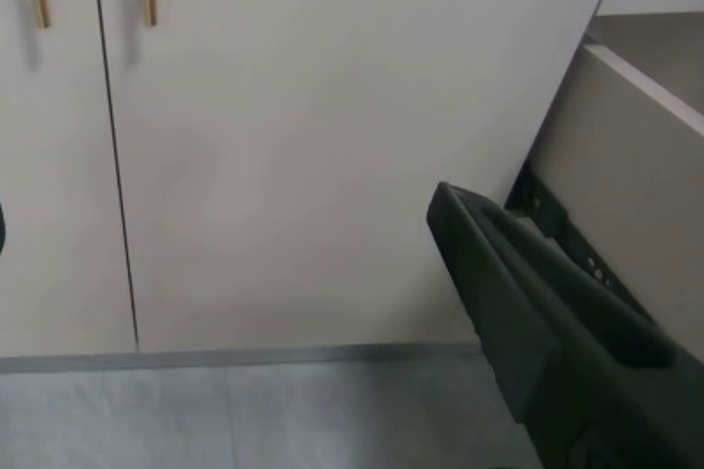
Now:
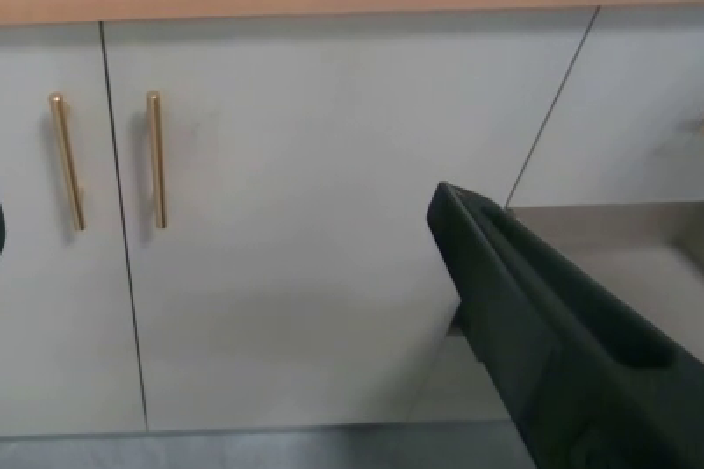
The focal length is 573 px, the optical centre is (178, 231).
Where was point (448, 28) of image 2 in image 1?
out of view
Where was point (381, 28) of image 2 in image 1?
out of view
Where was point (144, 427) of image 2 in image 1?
[135, 348]
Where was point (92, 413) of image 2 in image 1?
[71, 326]
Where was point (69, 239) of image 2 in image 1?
[34, 55]
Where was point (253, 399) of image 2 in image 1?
[263, 308]
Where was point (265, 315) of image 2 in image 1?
[280, 182]
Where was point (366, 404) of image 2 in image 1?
[395, 317]
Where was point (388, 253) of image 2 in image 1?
[435, 88]
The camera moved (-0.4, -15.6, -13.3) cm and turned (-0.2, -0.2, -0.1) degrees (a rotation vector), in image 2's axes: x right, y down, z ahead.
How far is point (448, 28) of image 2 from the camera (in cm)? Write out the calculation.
In image 1: out of view, so can't triangulate
Depth ≈ 46.1 cm
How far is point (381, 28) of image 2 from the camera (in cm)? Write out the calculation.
In image 1: out of view, so can't triangulate
Depth ≈ 45.9 cm
